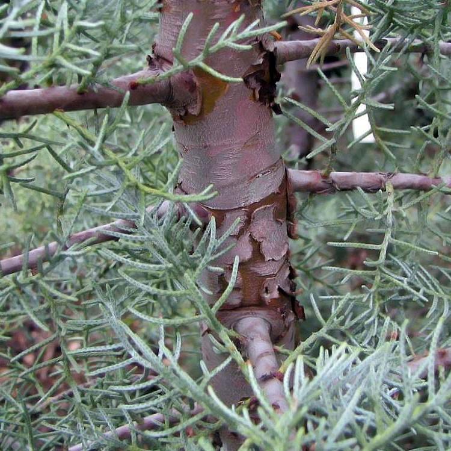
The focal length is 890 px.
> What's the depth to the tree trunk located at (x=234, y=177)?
Approximately 41.9 cm
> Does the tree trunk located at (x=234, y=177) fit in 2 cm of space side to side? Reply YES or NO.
NO
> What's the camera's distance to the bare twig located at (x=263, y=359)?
Approximately 38.5 cm
